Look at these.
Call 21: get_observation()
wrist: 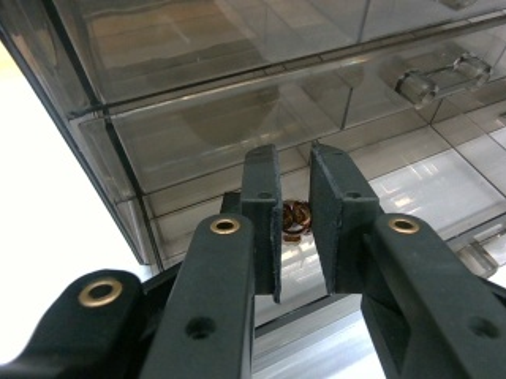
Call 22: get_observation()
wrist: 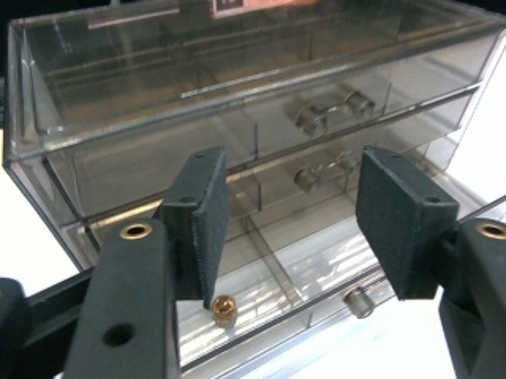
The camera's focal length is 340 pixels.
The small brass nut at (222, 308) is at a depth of 0.171 m.
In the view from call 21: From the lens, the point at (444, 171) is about 0.160 m away.
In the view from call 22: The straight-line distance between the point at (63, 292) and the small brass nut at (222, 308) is 0.107 m.
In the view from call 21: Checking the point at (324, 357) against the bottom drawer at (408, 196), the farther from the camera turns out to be the bottom drawer at (408, 196).
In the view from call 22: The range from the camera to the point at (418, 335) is 0.163 m.
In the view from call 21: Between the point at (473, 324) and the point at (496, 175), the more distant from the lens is the point at (496, 175).
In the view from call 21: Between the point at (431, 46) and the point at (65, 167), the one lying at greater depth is the point at (65, 167).
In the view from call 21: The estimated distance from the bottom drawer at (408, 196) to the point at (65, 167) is 0.166 m.
